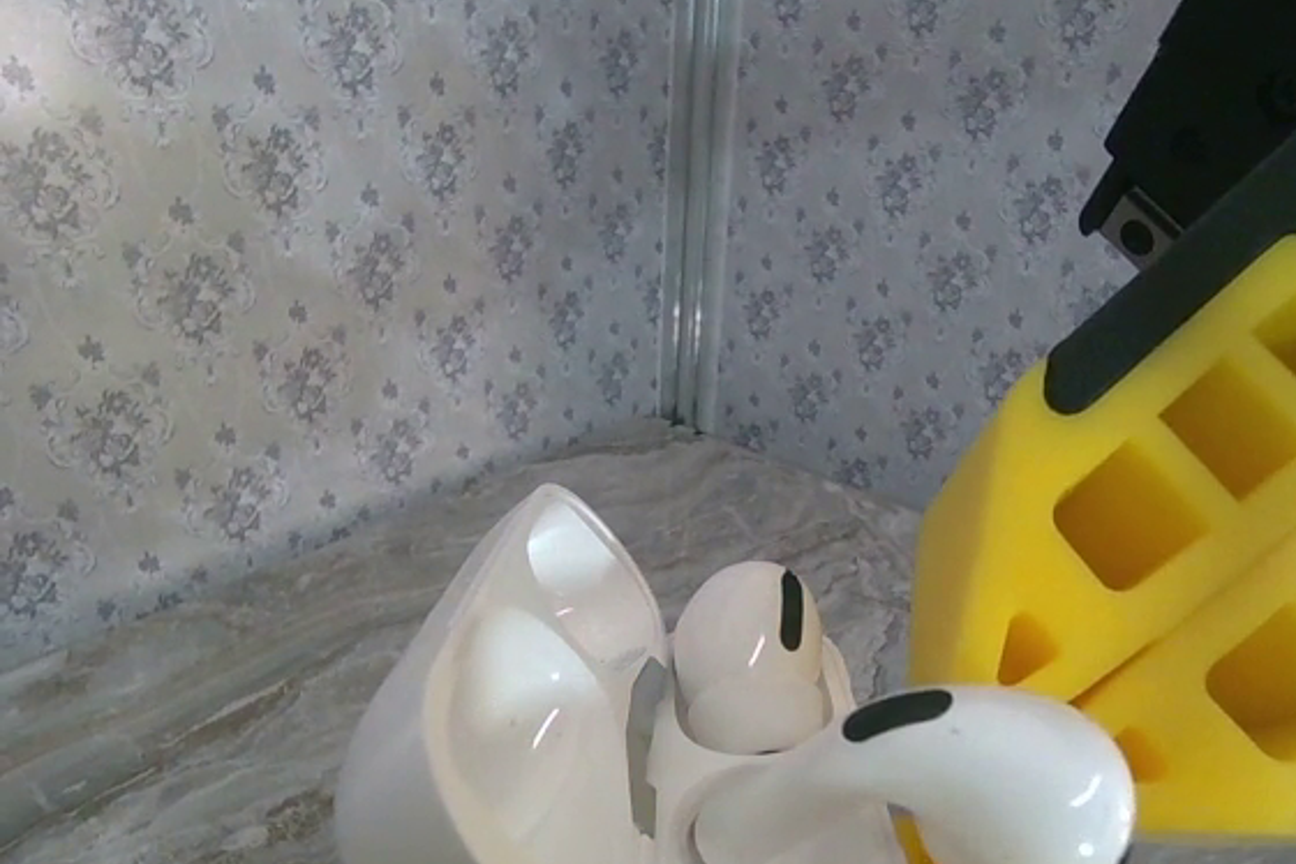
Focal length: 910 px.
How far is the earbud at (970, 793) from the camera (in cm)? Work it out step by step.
True size: about 2.9 cm
Edge pixels: (731, 773), (1133, 808)
Size in the image = sqrt((1133 - 731)^2 + (808 - 773)^2) = 404 px
Depth = focal length * true size / size in the image = 910 * 2.9 / 404 = 6.5 cm
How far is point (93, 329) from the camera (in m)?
0.47
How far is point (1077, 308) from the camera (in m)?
0.66
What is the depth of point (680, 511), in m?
0.68
